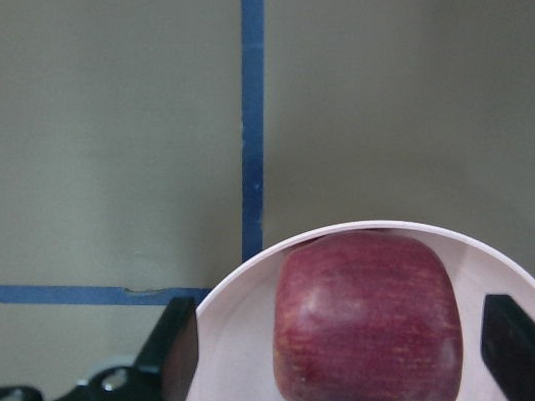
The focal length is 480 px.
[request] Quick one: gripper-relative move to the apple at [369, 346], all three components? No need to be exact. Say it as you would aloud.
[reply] right: one centimetre, down: one centimetre and back: one centimetre
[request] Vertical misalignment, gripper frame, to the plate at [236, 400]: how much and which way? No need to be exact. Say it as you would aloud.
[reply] down: eight centimetres
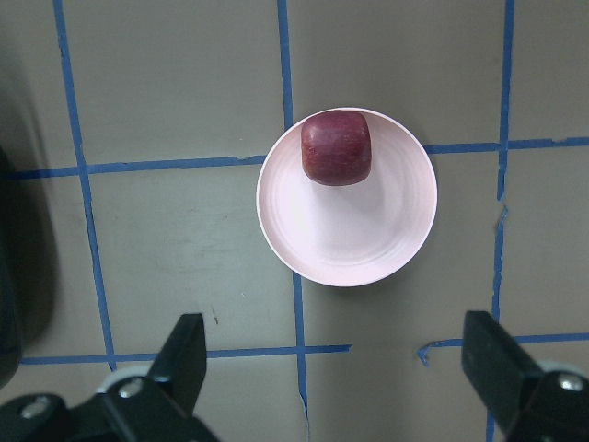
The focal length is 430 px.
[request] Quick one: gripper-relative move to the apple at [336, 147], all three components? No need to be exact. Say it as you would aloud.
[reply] right: one centimetre, up: five centimetres and forward: twenty-six centimetres
